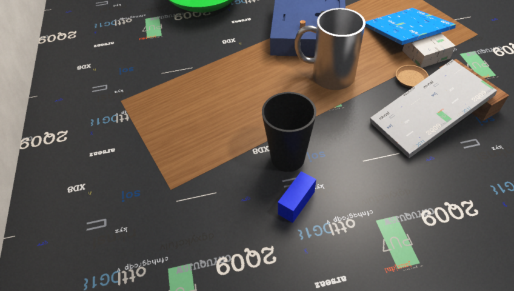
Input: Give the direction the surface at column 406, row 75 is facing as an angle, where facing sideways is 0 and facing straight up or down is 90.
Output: 90°
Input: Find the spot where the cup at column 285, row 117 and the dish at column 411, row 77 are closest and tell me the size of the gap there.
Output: 8.9 inches
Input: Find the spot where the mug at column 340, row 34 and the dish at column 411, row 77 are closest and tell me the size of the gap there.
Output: 2.8 inches
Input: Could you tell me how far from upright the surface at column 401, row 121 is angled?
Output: 76°
